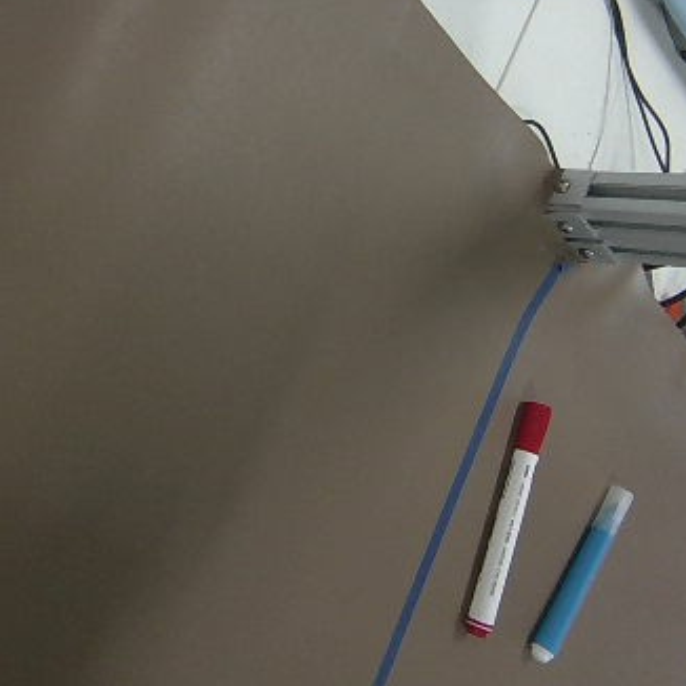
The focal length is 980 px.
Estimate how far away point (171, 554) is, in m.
0.446
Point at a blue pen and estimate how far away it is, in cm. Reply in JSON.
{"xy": [562, 611], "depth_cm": 63.9}
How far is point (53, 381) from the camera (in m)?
0.401
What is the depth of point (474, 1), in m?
0.728
